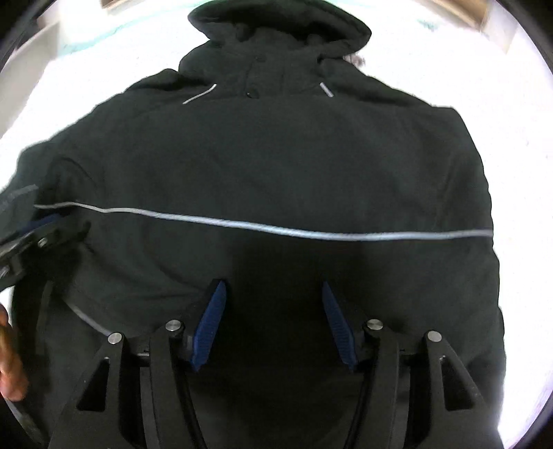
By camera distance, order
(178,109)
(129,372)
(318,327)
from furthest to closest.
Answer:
(178,109) > (318,327) > (129,372)

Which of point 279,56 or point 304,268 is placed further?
point 279,56

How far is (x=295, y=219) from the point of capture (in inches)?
5.29

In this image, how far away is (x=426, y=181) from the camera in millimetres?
134

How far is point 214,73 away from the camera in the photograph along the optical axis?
186 millimetres

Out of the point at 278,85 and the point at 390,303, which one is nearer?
the point at 390,303

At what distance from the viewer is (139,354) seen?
2.47 inches

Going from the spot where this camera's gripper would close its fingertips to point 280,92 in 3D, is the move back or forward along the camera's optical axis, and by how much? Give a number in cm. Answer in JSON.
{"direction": "forward", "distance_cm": 4.8}

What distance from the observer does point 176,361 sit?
6.0cm

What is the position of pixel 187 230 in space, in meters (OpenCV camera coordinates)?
(-0.060, -0.001, 0.139)

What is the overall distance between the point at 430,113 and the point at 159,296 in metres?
0.30

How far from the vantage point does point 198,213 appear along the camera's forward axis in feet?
0.46

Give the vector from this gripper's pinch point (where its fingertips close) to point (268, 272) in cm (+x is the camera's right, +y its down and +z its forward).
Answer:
(-0.5, -1.1, 0.1)

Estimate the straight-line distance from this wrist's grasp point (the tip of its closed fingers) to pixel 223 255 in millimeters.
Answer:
41

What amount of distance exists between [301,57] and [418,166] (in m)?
0.18

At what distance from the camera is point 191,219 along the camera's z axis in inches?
5.51

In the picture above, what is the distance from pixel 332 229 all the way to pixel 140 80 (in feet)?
0.97

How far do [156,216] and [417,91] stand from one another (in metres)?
0.37

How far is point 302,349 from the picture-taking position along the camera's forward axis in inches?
4.44

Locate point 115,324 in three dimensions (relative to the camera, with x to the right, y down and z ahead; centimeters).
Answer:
(-12.2, 7.1, 11.7)

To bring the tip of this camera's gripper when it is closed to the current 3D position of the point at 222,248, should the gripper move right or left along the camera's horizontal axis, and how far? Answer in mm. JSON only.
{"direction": "left", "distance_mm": 35}

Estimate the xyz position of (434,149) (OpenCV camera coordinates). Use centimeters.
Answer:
(14.4, -7.4, 14.1)

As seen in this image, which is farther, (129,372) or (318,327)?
(318,327)

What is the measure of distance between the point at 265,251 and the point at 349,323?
6.9 centimetres

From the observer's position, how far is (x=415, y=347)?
0.06 metres

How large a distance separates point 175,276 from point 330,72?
24.6 centimetres

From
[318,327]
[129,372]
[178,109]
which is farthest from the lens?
[178,109]
